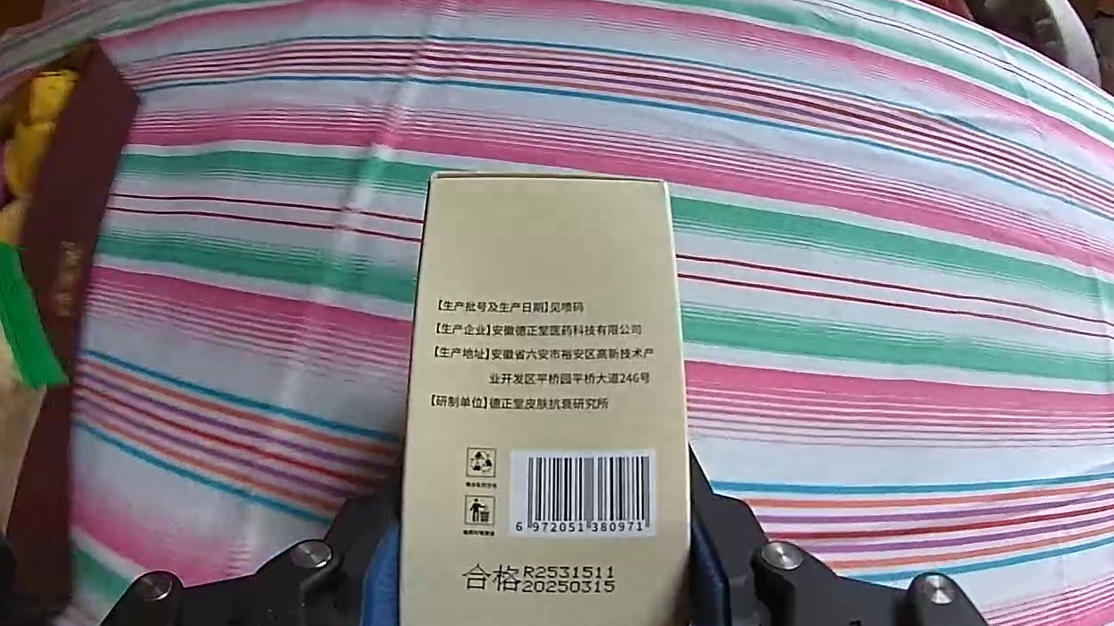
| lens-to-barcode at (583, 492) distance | 8.8 cm |
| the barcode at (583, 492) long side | 2.4 cm |
